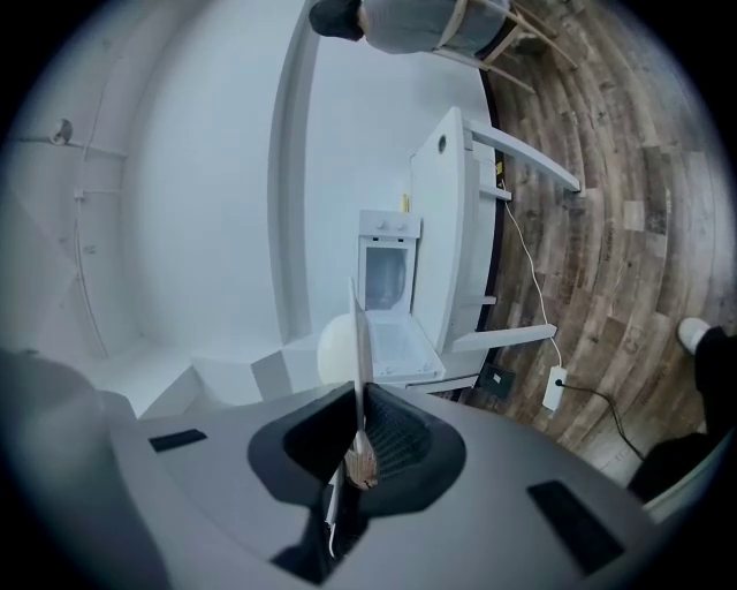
| further back: point (248,240) or point (298,252) | point (298,252) |
| depth of point (290,387) (cm) | 108 |
| point (295,240) observed depth (cm) | 98 |
| distance between point (290,387) and point (248,240) (cm) | 99 |
| depth to point (469,340) (cm) | 59 |
| point (410,293) camera distance (cm) | 78 |
